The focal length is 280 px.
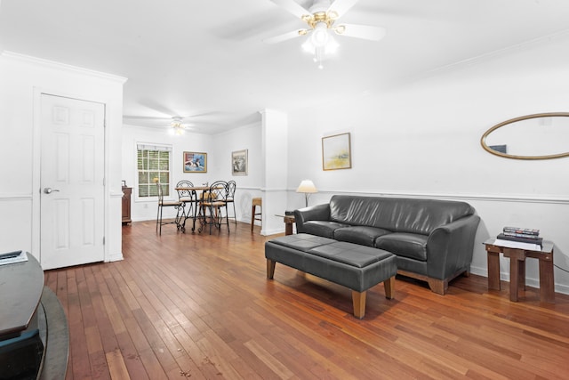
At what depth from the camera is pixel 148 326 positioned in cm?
207

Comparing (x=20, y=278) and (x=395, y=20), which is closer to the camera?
(x=20, y=278)

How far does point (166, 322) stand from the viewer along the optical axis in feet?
6.97

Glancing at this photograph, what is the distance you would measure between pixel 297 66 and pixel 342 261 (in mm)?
2439

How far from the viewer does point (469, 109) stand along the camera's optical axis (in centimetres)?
327

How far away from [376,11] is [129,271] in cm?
372

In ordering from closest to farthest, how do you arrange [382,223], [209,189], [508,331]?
[508,331], [382,223], [209,189]

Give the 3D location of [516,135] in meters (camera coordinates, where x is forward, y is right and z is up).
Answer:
(2.94, 2.48, 0.58)

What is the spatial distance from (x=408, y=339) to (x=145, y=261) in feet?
10.7

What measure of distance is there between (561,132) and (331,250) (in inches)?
99.8

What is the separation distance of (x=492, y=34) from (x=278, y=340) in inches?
133

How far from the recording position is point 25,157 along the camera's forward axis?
3127 mm

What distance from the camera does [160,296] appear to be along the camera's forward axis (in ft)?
8.50

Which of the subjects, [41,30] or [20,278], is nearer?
[20,278]

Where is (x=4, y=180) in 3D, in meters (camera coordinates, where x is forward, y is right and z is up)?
(3.03, -3.08, 0.11)

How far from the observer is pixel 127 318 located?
85.9 inches

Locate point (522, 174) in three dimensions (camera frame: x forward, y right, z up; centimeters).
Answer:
(292, 251, 16)

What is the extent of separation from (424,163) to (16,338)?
13.3ft

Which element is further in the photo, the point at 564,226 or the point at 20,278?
the point at 564,226

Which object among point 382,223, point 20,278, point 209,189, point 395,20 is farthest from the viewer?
point 209,189

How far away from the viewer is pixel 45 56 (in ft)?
10.3

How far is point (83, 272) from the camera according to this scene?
128 inches

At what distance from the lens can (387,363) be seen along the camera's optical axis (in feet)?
5.40
